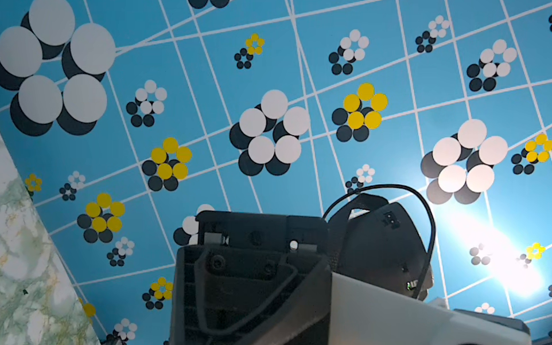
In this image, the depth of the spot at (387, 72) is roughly 27.5 inches.
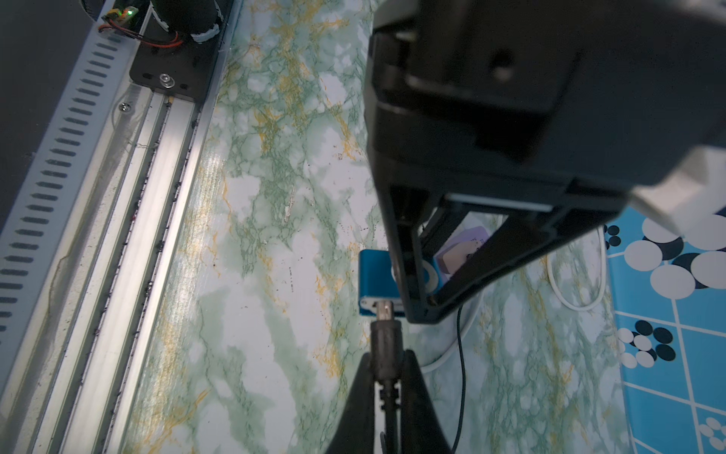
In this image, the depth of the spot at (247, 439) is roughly 10.2 inches.
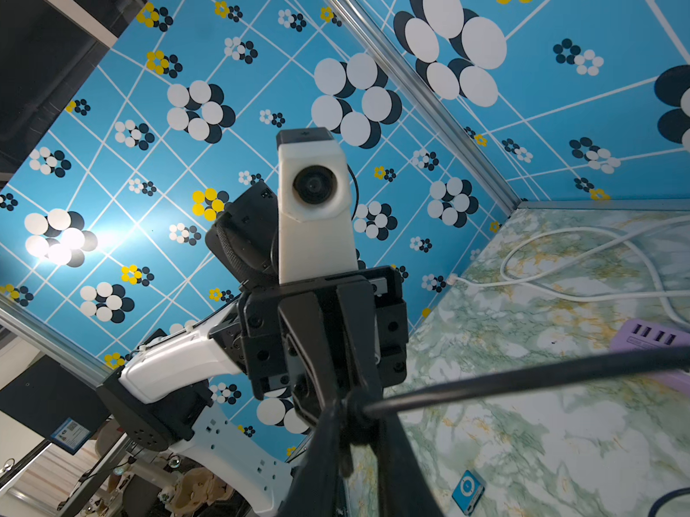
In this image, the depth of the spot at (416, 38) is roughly 24.0 inches.
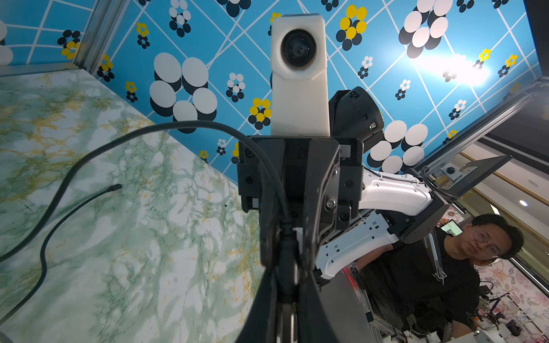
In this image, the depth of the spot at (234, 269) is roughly 18.7 inches.
